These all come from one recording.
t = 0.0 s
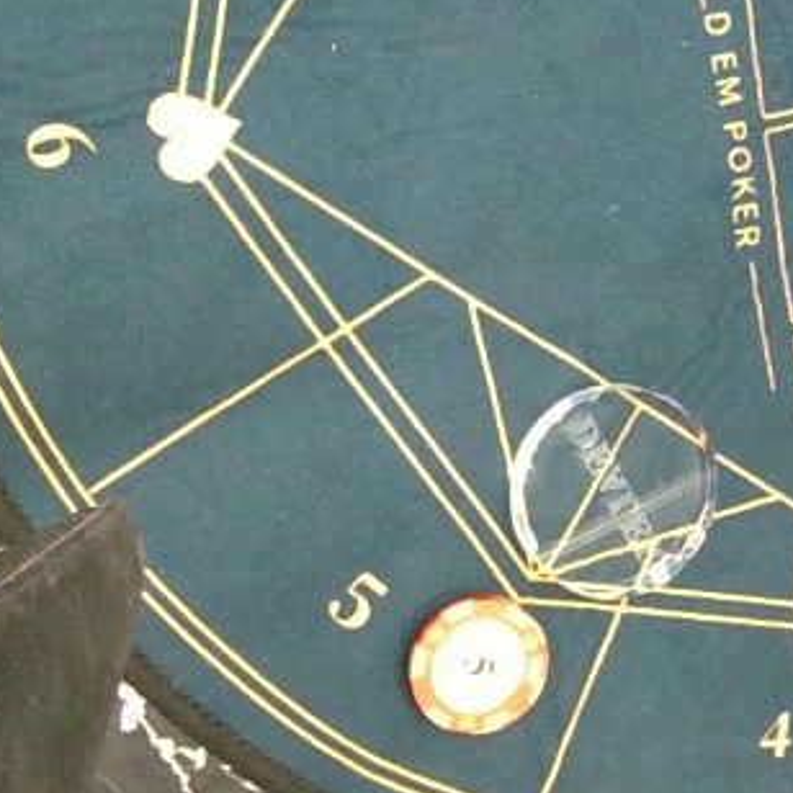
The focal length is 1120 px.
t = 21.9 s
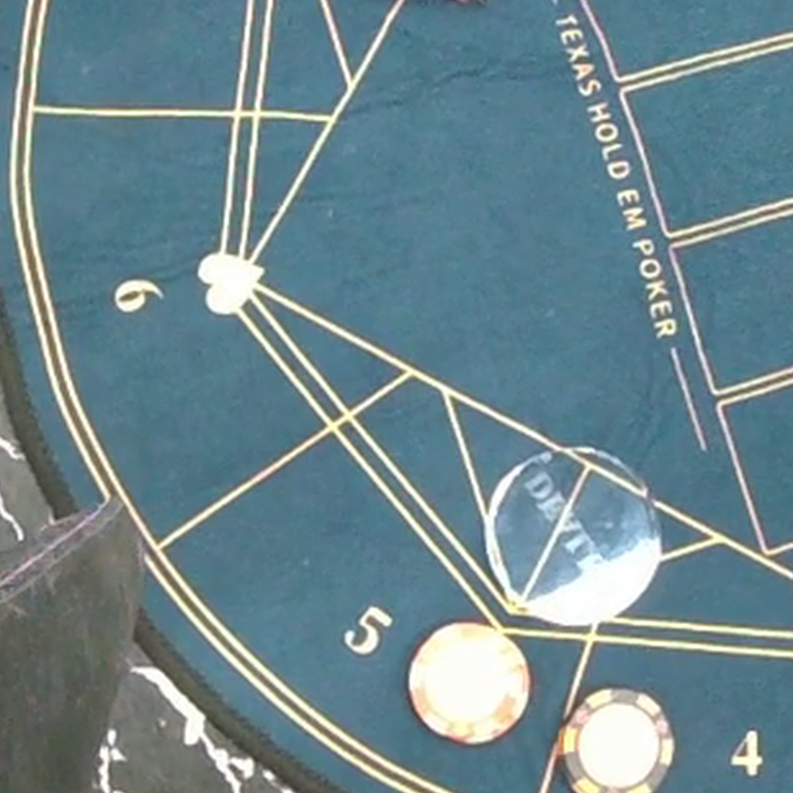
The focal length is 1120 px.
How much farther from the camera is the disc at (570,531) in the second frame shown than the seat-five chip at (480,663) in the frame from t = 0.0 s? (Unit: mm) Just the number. 88
